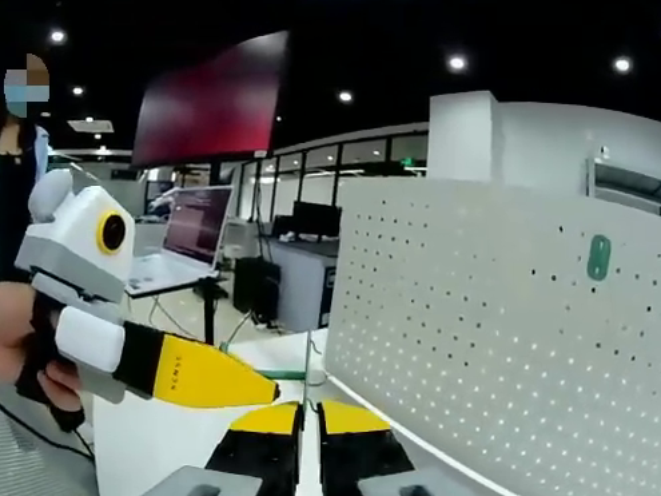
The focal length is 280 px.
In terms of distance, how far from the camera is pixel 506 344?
265 millimetres

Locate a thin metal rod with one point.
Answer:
(307,360)

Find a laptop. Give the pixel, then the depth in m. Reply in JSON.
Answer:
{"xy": [187, 241], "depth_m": 0.790}

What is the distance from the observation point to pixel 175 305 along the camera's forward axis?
100.96 inches

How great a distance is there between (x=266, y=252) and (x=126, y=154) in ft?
14.974

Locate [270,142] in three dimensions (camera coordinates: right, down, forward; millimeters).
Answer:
(-127, -232, 577)

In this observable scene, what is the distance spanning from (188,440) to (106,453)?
122 millimetres

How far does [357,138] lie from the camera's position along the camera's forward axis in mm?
4404

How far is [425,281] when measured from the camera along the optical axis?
36.1cm

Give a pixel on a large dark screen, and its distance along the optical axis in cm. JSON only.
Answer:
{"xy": [206, 106], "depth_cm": 63.0}

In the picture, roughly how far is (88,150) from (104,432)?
6.912 metres

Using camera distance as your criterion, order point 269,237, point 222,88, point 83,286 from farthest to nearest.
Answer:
point 269,237 → point 222,88 → point 83,286

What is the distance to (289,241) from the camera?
290.5cm

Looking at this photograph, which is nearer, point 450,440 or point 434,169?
point 450,440

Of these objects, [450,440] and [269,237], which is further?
[269,237]

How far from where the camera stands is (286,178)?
18.634ft

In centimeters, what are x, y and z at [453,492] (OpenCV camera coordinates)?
(3.1, 5.7, 4.3)

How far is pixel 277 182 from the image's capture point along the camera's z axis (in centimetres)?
583.8

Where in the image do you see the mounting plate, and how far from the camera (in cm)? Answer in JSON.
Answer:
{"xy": [505, 341], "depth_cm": 26.7}

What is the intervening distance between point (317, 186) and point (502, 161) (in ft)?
11.208

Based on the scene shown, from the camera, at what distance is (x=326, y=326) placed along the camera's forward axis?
2.421 m

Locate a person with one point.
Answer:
(4,193)
